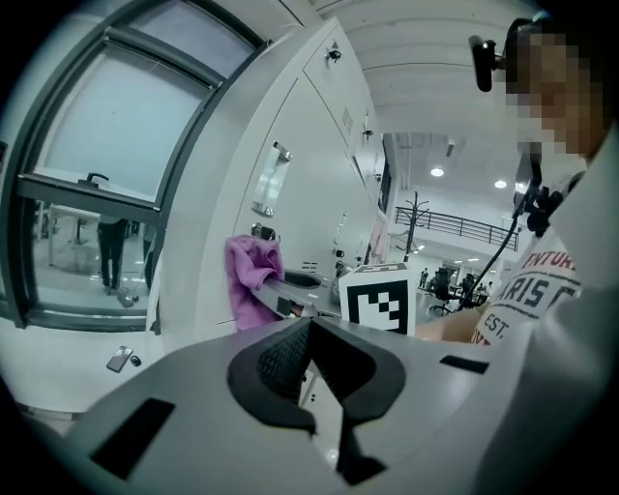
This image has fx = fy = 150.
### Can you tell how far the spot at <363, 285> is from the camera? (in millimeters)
115 millimeters, roughly.

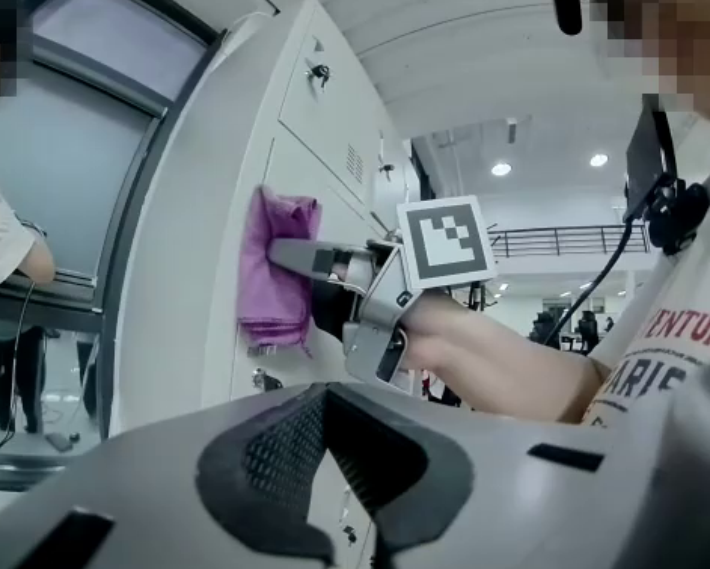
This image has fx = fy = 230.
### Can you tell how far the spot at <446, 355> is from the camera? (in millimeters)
177 millimeters, roughly.

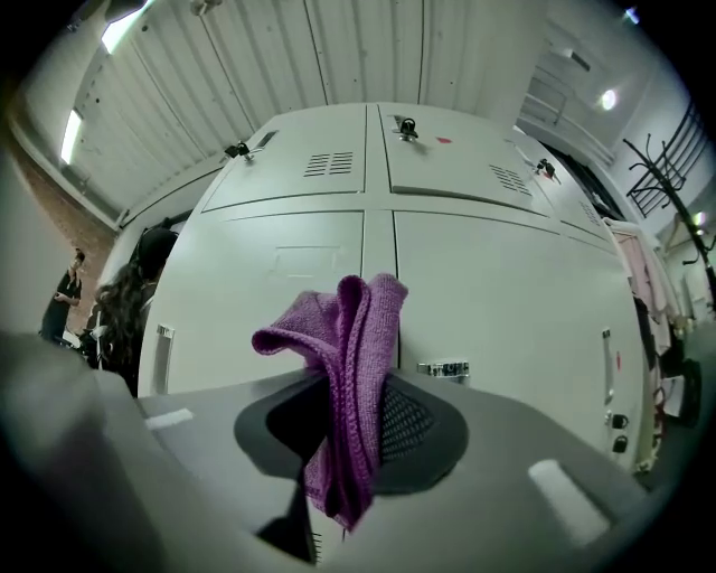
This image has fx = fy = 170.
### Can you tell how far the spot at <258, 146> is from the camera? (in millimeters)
284 millimeters, roughly.

